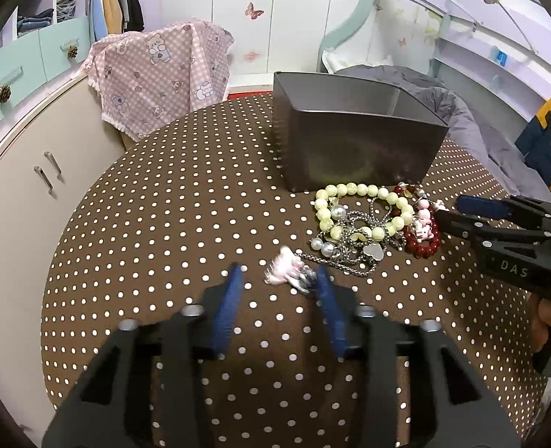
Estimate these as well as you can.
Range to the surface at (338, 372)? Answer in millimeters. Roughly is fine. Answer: approximately 93 millimeters
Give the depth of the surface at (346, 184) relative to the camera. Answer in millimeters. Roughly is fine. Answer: approximately 172 millimeters
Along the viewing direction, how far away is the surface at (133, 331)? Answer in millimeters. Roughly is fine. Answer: approximately 60 millimeters
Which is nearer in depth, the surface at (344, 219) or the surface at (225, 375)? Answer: the surface at (225, 375)
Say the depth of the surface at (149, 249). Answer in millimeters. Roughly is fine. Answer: approximately 132 millimeters
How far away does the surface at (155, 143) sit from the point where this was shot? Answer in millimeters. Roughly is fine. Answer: approximately 207 millimeters
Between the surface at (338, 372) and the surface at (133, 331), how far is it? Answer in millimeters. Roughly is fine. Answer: approximately 96 millimeters
